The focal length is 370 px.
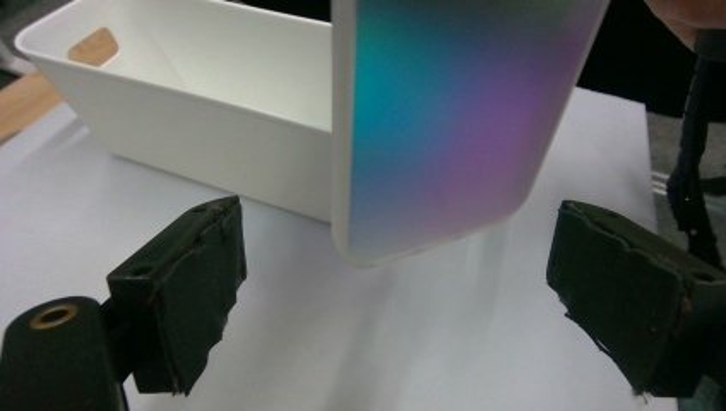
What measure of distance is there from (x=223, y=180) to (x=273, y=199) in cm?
3.8

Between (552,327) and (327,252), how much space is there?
0.148 metres

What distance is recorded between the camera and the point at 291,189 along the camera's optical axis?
23.7 centimetres

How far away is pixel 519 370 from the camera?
0.210m

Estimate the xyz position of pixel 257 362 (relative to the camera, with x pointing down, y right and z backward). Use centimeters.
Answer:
(8.7, -5.9, -20.8)

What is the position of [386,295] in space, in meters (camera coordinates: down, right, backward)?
(0.056, 0.014, -0.234)

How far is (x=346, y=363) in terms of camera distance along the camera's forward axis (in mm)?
209

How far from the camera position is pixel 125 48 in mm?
290

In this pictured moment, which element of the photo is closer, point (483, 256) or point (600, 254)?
point (600, 254)

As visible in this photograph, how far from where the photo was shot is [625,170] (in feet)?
1.009

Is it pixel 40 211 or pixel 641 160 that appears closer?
pixel 40 211

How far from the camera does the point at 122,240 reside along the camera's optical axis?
250 mm

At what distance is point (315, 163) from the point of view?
206 mm

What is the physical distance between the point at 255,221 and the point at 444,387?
16.1 centimetres

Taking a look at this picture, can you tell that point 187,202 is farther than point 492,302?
Yes

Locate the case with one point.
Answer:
[454,129]

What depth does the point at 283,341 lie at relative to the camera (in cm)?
21.5

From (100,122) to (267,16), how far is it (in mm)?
136
